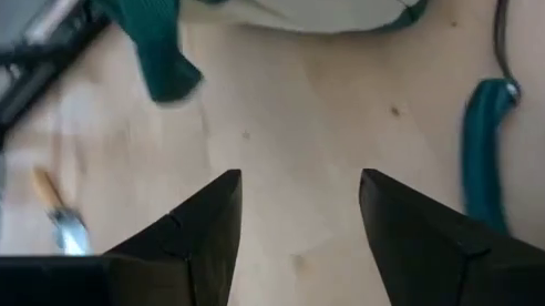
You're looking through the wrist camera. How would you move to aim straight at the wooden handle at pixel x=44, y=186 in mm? left: 265 and down: 157
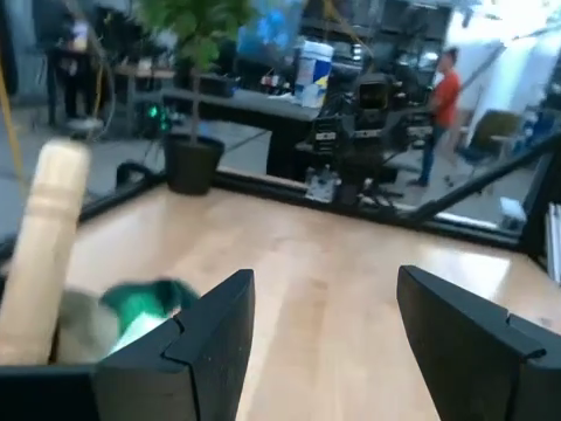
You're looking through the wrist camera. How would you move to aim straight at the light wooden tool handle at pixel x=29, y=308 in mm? left: 99 and down: 19
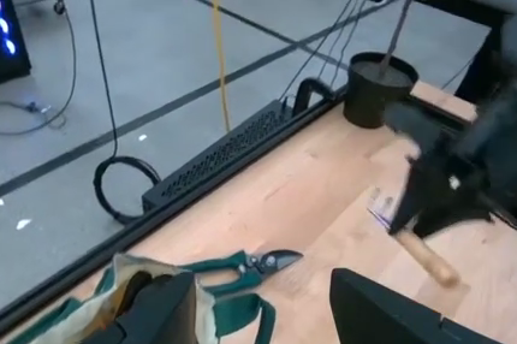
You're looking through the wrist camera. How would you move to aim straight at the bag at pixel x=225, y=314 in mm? left: 10 and down: 117
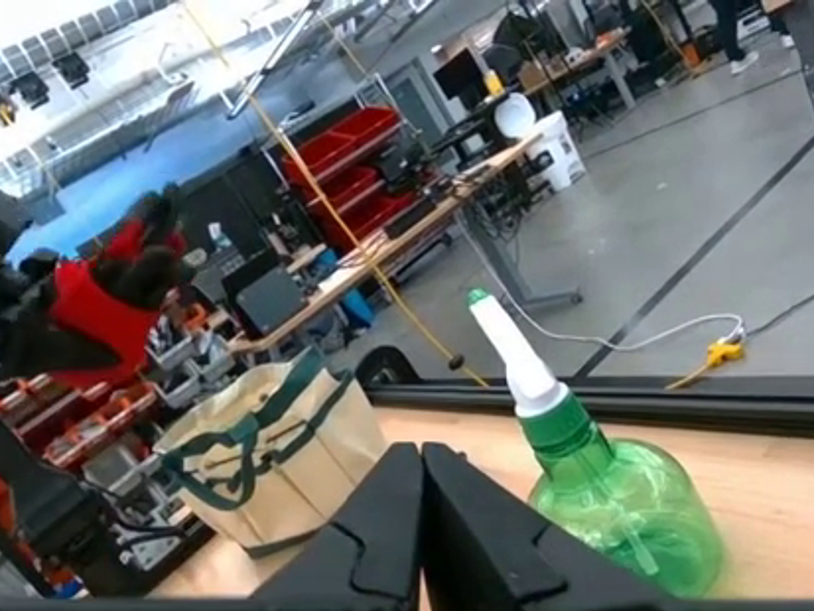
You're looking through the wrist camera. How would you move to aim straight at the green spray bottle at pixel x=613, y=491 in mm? right: 115 and down: 112
